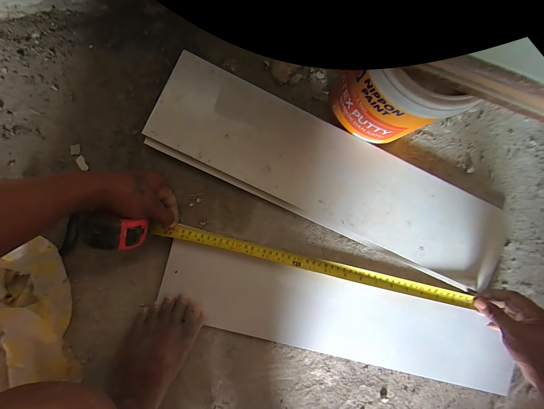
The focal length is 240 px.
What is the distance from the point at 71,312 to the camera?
351 mm

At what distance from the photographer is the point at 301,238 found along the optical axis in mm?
392

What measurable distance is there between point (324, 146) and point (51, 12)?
481mm

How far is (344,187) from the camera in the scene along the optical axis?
1.226 ft

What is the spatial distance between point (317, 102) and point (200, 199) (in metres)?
0.253

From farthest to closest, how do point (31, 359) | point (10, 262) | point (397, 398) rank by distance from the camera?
point (397, 398)
point (10, 262)
point (31, 359)

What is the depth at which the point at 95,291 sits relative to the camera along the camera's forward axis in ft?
1.201

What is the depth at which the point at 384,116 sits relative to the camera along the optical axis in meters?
0.292

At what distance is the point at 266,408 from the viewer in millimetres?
382

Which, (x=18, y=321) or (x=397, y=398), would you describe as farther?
(x=397, y=398)

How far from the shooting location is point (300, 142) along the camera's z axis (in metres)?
0.364

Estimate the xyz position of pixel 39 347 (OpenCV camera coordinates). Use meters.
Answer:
(-0.300, 0.185, 0.304)

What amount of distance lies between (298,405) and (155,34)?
645 mm

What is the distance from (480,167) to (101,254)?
0.651 m

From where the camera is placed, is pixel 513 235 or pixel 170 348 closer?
pixel 170 348

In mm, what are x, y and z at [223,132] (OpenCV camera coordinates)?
(-74, -109, 360)

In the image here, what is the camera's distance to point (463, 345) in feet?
1.366

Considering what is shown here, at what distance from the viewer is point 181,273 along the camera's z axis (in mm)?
367

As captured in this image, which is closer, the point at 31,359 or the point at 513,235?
the point at 31,359

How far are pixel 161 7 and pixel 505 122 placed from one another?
621 millimetres

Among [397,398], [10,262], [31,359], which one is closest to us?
[31,359]

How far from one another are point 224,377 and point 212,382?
2.0cm

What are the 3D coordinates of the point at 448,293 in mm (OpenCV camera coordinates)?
(281, 142, 376)
